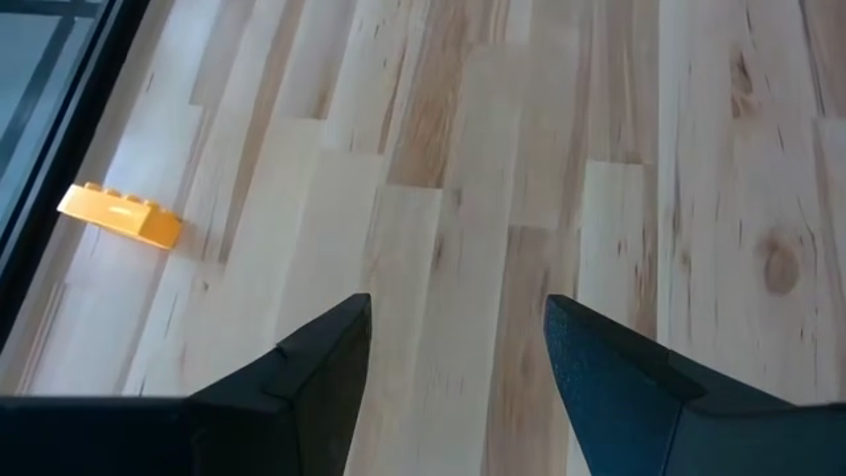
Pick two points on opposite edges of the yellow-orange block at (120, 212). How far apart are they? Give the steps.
Physical size ≈ 2.4 cm
Edge pixels: (115, 230), (127, 194)
Apparent size = sqrt((127 - 115)^2 + (230 - 194)^2) = 38 px
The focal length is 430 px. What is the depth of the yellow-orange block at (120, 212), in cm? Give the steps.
Depth = focal length * physical size / apparent size = 430 * 2.4 / 38 = 27.2 cm
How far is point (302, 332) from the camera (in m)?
0.081
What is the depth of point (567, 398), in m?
0.094
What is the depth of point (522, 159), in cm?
28.0
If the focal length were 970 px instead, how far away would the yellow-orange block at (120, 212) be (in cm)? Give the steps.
Depth = focal length * physical size / apparent size = 970 * 2.4 / 38 = 61.3 cm
